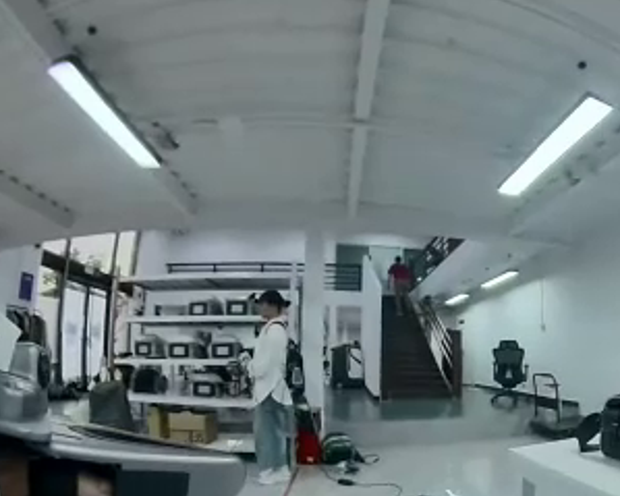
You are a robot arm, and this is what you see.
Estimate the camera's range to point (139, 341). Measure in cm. 343.4 cm.
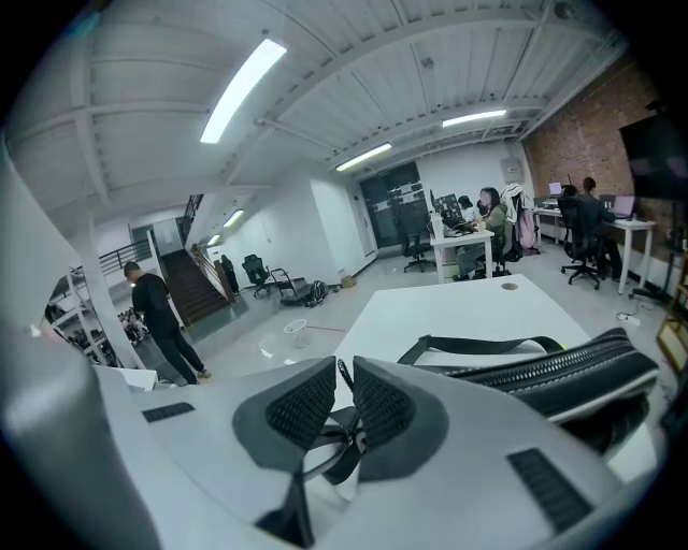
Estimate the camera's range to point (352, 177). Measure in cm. 437.1 cm.
